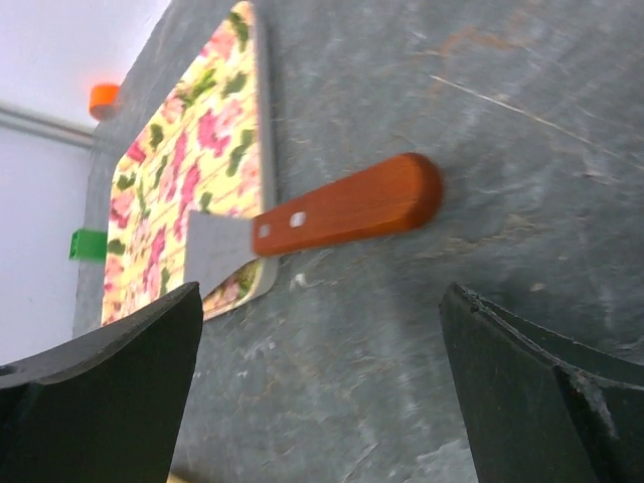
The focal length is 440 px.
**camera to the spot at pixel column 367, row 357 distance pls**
About 18.5 cm.

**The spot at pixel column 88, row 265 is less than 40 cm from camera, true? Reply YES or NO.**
NO.

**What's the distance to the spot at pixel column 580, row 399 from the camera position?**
About 6.8 cm.

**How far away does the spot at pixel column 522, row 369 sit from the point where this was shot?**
About 8.8 cm.

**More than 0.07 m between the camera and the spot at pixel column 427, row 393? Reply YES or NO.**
YES.

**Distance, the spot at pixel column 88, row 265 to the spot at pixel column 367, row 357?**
About 53.2 cm.

